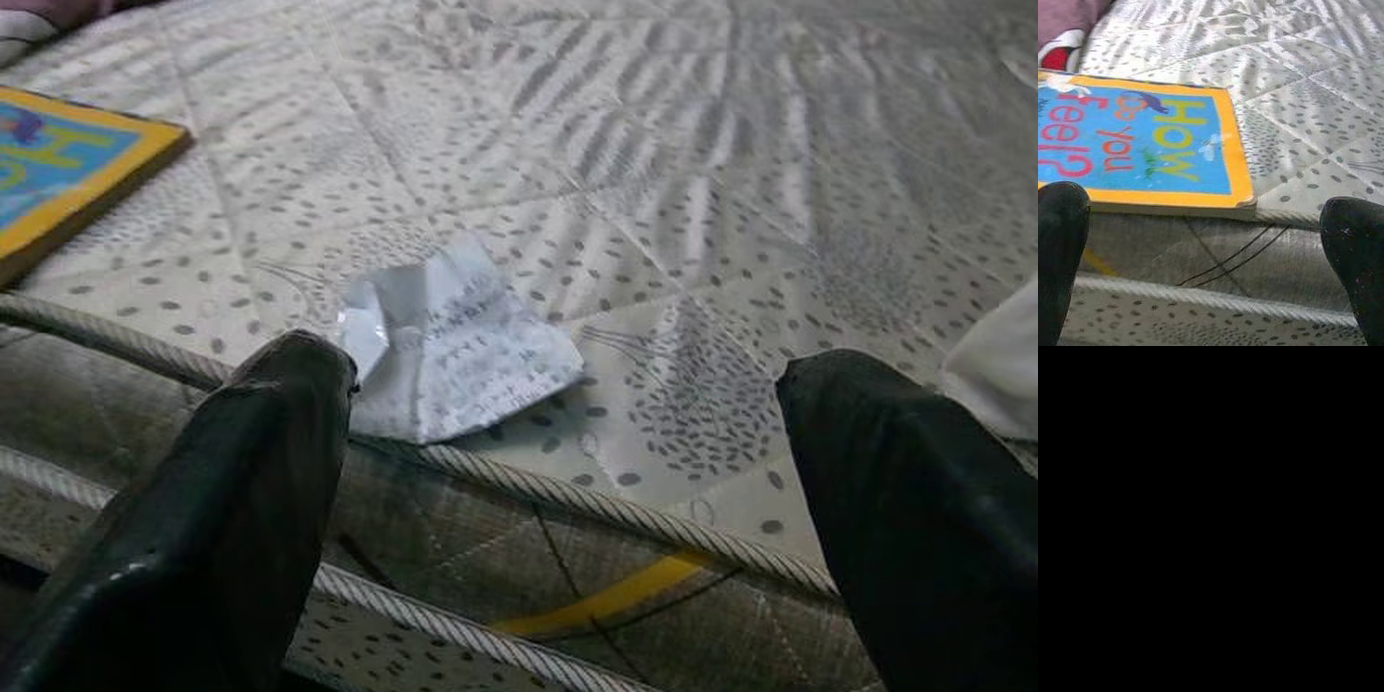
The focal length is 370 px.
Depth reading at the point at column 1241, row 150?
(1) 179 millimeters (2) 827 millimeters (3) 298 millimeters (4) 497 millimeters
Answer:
3
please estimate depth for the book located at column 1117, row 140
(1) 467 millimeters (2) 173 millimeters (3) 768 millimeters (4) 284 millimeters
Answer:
4
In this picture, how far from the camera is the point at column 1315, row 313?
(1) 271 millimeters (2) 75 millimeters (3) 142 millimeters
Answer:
1
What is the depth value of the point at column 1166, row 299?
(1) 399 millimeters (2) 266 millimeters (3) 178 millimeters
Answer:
2
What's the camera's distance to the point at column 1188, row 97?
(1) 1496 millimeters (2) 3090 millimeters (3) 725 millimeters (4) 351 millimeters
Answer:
4
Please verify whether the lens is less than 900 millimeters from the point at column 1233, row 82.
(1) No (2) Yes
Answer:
2
